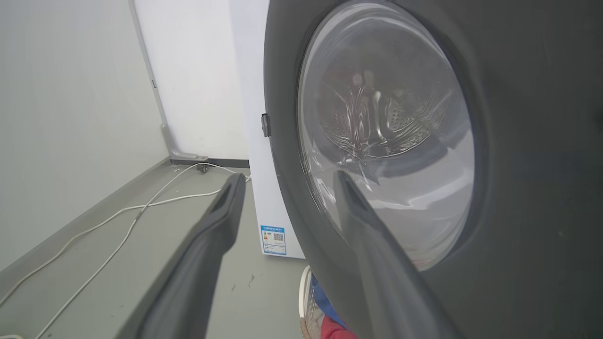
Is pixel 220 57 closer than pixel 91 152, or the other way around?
pixel 91 152

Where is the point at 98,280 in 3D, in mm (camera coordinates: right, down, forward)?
(-614, 358, 678)

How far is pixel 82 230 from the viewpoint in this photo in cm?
84.9

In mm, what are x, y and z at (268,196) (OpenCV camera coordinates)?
(-80, 86, 594)

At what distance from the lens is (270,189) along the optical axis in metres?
0.584

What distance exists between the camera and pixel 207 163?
128.7 centimetres

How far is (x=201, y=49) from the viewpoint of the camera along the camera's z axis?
40.10 inches

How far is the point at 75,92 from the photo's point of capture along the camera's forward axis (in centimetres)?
79.0

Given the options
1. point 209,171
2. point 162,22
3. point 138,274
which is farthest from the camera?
point 209,171

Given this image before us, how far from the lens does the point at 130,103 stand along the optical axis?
1012 millimetres

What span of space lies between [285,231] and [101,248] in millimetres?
685

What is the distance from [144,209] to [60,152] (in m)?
0.361

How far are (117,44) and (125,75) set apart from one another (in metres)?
0.120

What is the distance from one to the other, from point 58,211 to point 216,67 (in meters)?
0.806

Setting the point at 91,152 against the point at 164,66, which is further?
the point at 164,66

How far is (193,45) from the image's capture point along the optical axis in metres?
1.016

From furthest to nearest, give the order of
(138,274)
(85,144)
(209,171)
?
(209,171) > (85,144) > (138,274)

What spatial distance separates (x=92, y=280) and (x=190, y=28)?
1006mm

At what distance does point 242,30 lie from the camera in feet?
1.389

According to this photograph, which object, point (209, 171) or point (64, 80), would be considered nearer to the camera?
point (64, 80)

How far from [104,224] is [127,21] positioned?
2.825 ft

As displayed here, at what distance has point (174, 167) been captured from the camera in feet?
4.285

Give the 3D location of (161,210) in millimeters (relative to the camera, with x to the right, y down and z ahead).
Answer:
(-586, 200, 974)
